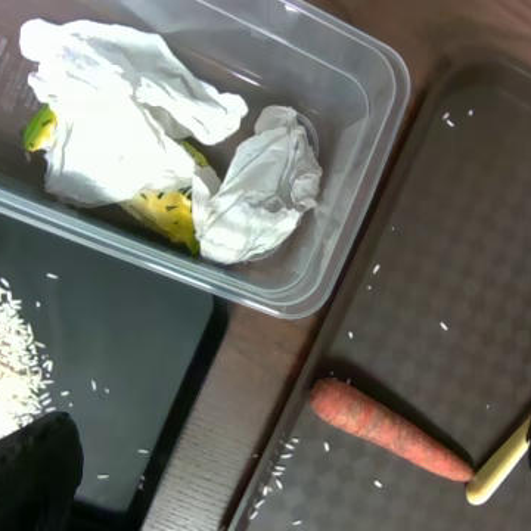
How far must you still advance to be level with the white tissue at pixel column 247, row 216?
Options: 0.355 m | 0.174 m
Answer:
0.174 m
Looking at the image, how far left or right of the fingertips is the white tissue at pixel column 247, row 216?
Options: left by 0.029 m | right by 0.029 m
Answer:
left by 0.029 m
